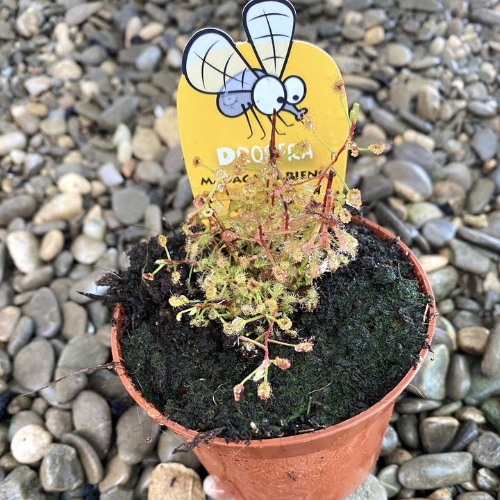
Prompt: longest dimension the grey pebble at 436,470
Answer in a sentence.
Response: The longest measurement of the grey pebble at 436,470 is around 24 mm.

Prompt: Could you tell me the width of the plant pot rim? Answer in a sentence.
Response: The width across the plant pot rim works out to 77 mm.

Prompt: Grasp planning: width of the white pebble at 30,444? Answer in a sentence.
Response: Measured across, the white pebble at 30,444 comes to 14 mm.

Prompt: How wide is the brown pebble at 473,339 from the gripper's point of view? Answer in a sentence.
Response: The span of the brown pebble at 473,339 from edge to edge is 11 mm.

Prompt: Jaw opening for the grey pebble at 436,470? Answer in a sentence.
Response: The estimated width of the grey pebble at 436,470 is 11 mm.

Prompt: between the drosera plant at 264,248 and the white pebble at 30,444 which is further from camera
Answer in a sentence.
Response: Of the two, the drosera plant at 264,248 and the white pebble at 30,444, the farther is the white pebble.

